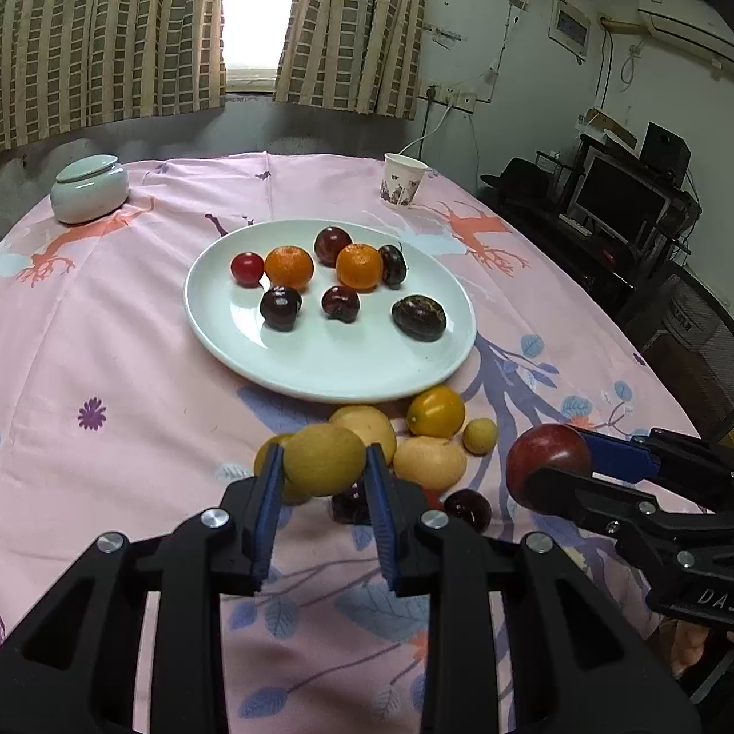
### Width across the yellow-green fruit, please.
In reality, the yellow-green fruit is 1.1 in wide.

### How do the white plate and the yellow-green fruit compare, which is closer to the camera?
Between the white plate and the yellow-green fruit, the one closer to the camera is the yellow-green fruit.

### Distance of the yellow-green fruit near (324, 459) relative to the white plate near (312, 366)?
A string stretched from the white plate to the yellow-green fruit would measure 6.2 in.

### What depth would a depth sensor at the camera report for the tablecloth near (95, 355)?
The z-distance from the camera to the tablecloth is 9.8 in.

